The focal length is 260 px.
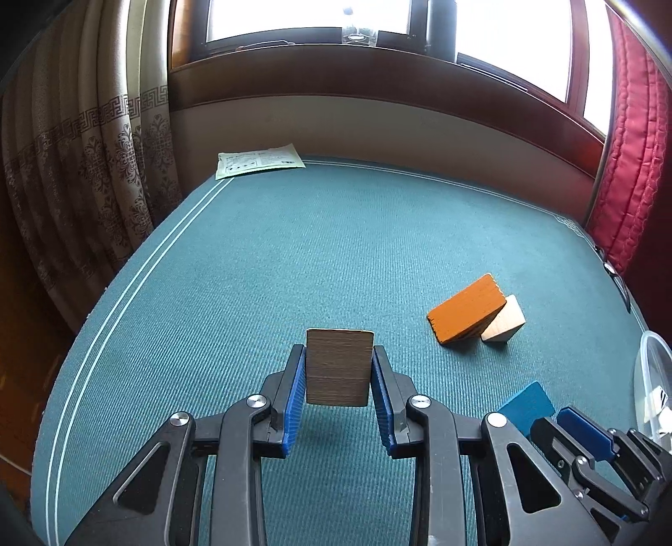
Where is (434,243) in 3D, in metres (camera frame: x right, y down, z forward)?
(0.106, -0.044, 0.265)

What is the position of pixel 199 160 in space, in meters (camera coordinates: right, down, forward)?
(-0.321, -0.291, 0.495)

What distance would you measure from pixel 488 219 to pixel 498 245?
0.227ft

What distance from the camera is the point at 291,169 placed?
38.5 cm

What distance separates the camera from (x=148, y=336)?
0.158 metres

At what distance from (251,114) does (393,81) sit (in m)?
0.290

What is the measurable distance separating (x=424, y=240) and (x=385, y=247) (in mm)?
51

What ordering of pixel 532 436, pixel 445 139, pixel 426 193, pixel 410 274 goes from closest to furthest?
pixel 532 436 → pixel 410 274 → pixel 426 193 → pixel 445 139

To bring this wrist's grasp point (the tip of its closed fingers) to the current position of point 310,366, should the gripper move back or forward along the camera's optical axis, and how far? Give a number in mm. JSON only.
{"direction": "back", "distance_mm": 19}

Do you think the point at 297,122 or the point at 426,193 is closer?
the point at 426,193

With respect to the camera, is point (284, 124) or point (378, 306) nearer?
point (378, 306)

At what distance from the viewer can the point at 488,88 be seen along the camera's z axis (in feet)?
1.090

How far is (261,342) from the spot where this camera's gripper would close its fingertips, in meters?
0.063

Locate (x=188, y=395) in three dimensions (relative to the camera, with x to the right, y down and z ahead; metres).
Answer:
(-0.093, 0.070, 0.133)

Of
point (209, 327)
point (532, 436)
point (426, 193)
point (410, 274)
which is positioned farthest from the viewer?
point (426, 193)

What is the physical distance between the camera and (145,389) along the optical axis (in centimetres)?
12.9

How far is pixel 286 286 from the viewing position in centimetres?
20.6

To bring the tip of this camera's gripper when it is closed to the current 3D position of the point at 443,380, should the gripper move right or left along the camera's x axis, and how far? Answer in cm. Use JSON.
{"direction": "right", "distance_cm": 7.2}

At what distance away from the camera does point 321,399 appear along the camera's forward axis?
0.372 feet

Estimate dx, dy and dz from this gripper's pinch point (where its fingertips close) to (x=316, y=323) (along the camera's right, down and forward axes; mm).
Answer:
(-14, -7, 53)

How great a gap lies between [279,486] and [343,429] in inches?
1.97

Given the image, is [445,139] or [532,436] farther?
[445,139]

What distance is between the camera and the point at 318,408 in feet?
0.458

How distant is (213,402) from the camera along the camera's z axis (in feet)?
0.437

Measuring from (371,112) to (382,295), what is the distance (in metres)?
0.395

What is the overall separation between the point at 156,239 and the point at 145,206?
346mm

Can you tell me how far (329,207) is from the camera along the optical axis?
0.985 feet
